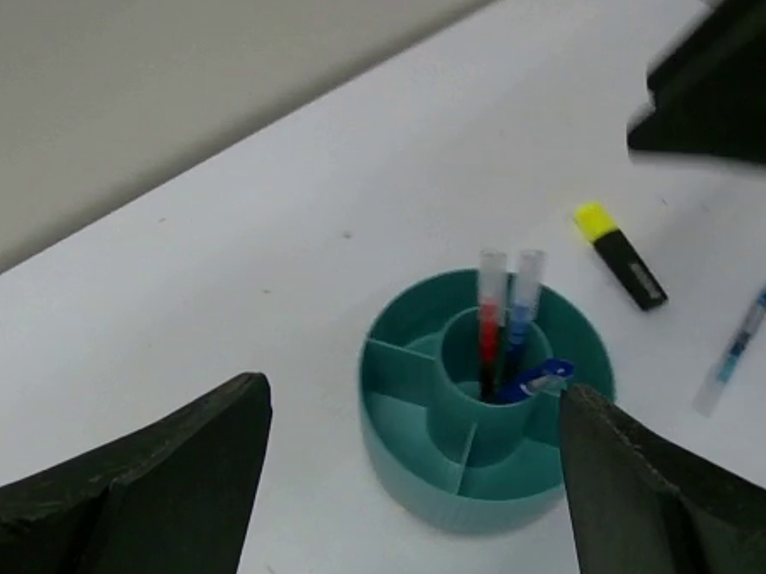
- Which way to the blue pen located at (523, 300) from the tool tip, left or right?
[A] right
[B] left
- A
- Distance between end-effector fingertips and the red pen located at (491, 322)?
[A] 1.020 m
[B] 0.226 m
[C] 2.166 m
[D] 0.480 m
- B
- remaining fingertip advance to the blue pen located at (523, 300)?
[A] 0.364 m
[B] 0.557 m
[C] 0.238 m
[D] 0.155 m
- D
